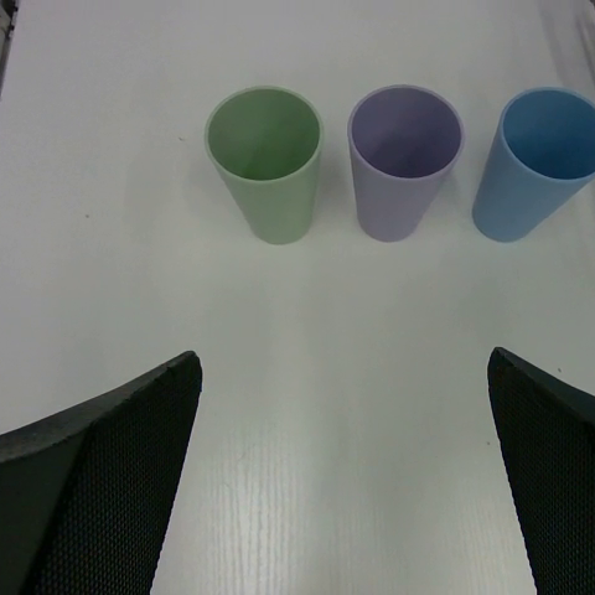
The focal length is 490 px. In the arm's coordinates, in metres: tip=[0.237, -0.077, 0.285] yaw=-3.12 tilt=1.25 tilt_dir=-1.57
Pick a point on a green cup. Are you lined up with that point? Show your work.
Green cup: pixel (265, 133)
Where the gripper would land if lowered vertically: (331, 441)
Error right in the image ≈ -0.057 m
Error up in the image ≈ 0.240 m
Image right, in the arm's axes = (cos(yaw), sin(yaw)) = (cos(-3.12), sin(-3.12)) = (-1.000, -0.022)
Image up, in the arm's axes = (-sin(yaw), cos(yaw)) = (0.022, -1.000)
Move = error right × image right + error up × image up = -0.057 × (-1.000, -0.022) + 0.240 × (0.022, -1.000) = (0.062, -0.239) m
Target = tip + move = (0.237, -0.077) + (0.062, -0.239) = (0.299, -0.316) m
Length of the move = √(0.062² + (-0.239)²) = 0.247 m
Lined up (within 0.02 m)? 0.247 ≥ 0.02, so no
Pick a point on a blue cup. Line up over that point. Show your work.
Blue cup: pixel (554, 139)
Where the gripper would land if lowered vertically: (331, 441)
Error right in the image ≈ 0.189 m
Error up in the image ≈ 0.238 m
Image right, in the arm's axes = (cos(yaw), sin(yaw)) = (cos(-3.12), sin(-3.12)) = (-1.000, -0.022)
Image up, in the arm's axes = (-sin(yaw), cos(yaw)) = (0.022, -1.000)
Move = error right × image right + error up × image up = 0.189 × (-1.000, -0.022) + 0.238 × (0.022, -1.000) = (-0.184, -0.242) m
Target = tip + move = (0.237, -0.077) + (-0.184, -0.242) = (0.053, -0.319) m
Length of the move = √((-0.184)² + (-0.242)²) = 0.304 m
Lined up before moving (within 0.02 m)? 0.304 ≥ 0.02, so no
